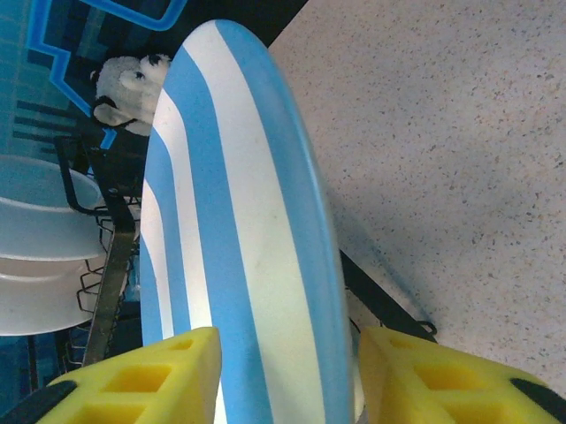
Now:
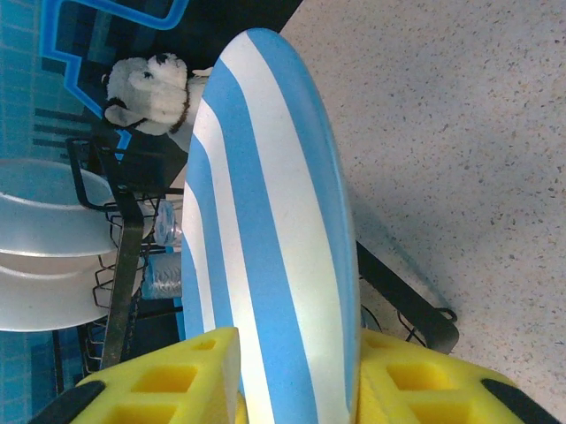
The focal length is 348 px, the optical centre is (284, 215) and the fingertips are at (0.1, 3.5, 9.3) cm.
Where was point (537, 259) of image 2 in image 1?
[513, 278]
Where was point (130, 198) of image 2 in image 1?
[120, 202]
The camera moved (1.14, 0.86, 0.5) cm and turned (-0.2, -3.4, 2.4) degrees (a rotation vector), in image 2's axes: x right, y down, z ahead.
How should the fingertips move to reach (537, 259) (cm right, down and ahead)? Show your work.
In image 1: (513, 278)
Lens distortion: small
With the camera's turn undone = (513, 278) rotated by (0.2, 3.4, -2.4) degrees = (546, 269)
Disparity in y = 269 - 259 = 10 px
Pixels from centre = 269 - 215 = 54 px
Depth = (focal length × move down - pixels from centre × move ahead) / disparity = (348 × 0.86 - 54 × 0.5) / 10 = (299.28 - 27) / 10 = 272.28 / 10 = 27.2 cm
Right of the camera ≈ 20.1 cm
Down from the camera ≈ 3.5 cm
Offset = (right, down, depth) - fingertips = (20.1, 3.5, 27.2) - (0.1, 3.5, 9.3) = (20.0, 0.0, 17.9) cm
Between the fingers? no
